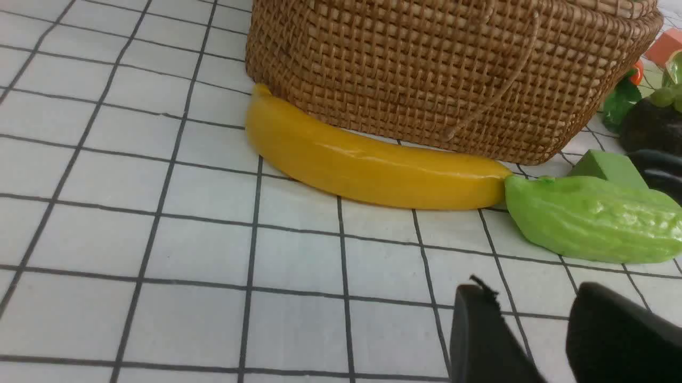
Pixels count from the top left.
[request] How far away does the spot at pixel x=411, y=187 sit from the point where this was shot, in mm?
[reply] Around 274mm.
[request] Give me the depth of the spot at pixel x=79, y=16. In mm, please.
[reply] Around 343mm.
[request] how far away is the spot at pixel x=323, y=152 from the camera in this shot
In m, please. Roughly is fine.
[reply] Around 0.26m.
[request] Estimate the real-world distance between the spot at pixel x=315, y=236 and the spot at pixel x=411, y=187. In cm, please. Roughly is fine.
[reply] Around 6cm.
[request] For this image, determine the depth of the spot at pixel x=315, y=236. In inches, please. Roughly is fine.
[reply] Around 10in.
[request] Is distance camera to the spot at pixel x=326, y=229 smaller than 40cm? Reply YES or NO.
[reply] YES.
